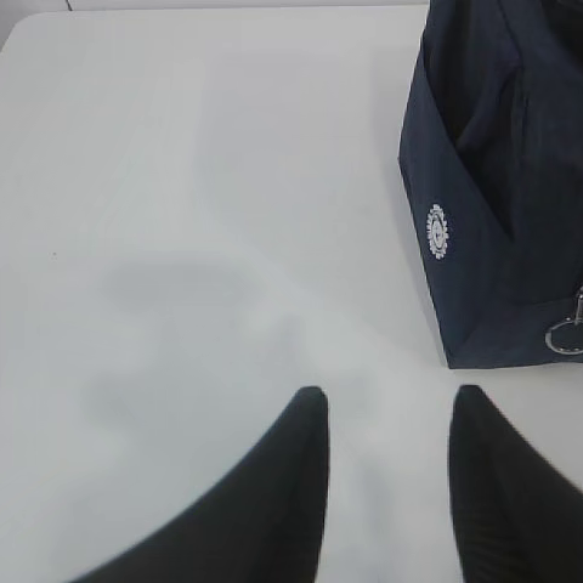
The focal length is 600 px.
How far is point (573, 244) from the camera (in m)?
0.29
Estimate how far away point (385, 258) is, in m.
0.43
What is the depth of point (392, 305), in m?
0.40
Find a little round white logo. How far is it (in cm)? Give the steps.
Position in the image: (439, 230)
Endpoints: (435, 204), (440, 258)
Size in pixels = sqrt((440 - 435)^2 + (258 - 204)^2) = 54 px
Real size: about 3.3 cm
Depth = focal length * real size / size in pixels = 600 * 3.3 / 54 = 36.7 cm
